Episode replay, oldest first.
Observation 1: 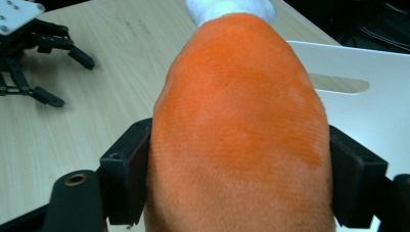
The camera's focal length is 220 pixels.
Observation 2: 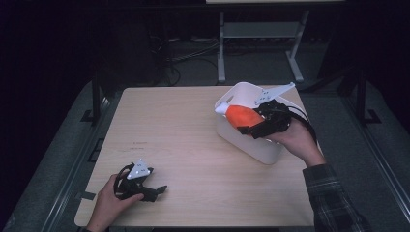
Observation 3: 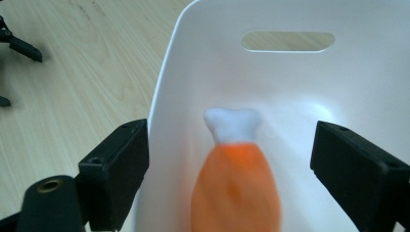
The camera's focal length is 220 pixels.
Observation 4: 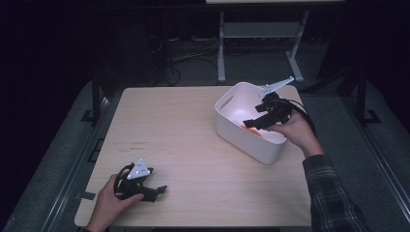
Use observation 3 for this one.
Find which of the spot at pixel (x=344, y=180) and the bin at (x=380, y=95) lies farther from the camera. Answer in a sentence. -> Of the pair the spot at pixel (x=344, y=180) and the bin at (x=380, y=95), the one farther out is the bin at (x=380, y=95).
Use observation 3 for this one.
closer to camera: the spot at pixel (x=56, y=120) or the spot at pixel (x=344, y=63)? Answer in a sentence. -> Of the spot at pixel (x=56, y=120) and the spot at pixel (x=344, y=63), the one in front from the camera's view is the spot at pixel (x=344, y=63).
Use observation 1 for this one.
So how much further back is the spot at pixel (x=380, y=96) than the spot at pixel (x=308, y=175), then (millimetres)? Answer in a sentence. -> Subtracting the depth of the spot at pixel (x=308, y=175) from that of the spot at pixel (x=380, y=96) gives 175 mm.
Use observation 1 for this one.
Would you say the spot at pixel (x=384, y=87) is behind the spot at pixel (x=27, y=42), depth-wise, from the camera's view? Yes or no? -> No.
